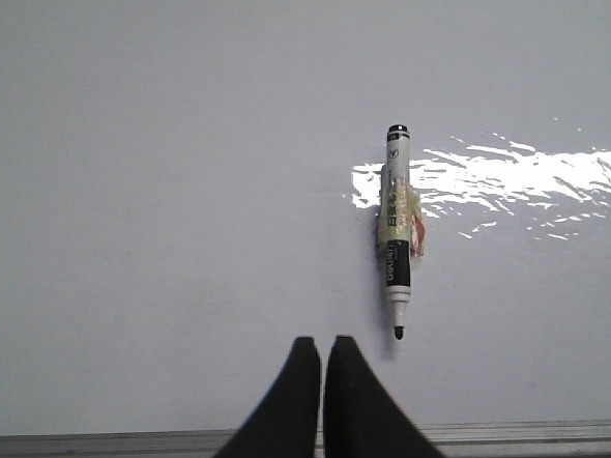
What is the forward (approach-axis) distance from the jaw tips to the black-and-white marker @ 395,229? The black-and-white marker @ 395,229: 7.4 in.
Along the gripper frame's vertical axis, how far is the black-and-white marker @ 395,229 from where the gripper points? It's 1.4 in down in the gripper's frame.
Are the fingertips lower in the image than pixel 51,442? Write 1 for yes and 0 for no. 0.
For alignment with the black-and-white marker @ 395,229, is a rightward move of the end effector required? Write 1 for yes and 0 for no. 1
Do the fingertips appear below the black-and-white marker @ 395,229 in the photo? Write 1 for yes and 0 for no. 1.
